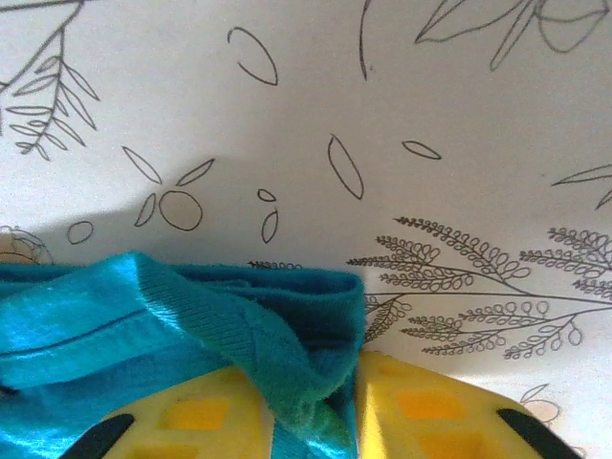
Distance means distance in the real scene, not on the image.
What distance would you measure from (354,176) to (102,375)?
0.245 ft

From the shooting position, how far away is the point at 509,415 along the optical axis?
61mm

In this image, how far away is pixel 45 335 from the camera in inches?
3.17

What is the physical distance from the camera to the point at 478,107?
0.061m

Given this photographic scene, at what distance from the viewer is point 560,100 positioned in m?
0.059

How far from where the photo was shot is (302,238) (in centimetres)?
7.7

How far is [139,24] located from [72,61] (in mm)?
15

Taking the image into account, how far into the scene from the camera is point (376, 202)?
2.79 inches

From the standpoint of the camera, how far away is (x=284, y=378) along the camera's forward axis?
6.7 cm

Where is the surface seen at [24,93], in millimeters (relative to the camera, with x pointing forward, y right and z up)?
(69, -53, 25)

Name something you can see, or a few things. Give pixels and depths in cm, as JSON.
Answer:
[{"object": "ribbed collar cloth", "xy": [278, 355], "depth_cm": 6.8}]

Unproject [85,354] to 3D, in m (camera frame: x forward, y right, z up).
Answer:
(0.082, -0.050, -0.028)

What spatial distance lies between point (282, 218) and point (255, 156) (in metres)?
0.014

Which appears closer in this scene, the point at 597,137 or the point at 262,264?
the point at 597,137

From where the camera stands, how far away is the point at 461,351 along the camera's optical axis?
86 mm

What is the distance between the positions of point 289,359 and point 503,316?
47mm
